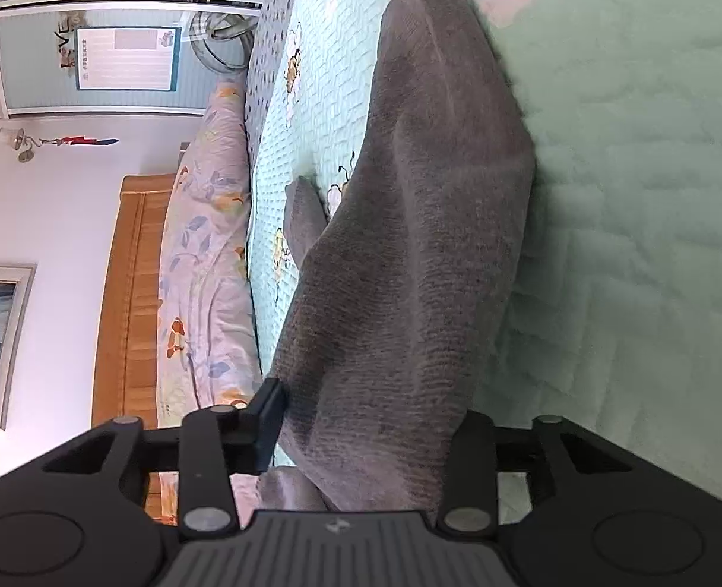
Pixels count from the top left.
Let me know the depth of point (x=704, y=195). roughly 10.5 cm
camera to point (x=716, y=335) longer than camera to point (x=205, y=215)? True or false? false
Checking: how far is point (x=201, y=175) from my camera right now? roughly 125.8 cm
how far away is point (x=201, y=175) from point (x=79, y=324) roughly 85.0 cm
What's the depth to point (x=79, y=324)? roughly 152.2 cm
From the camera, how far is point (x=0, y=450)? roughly 113.1 cm
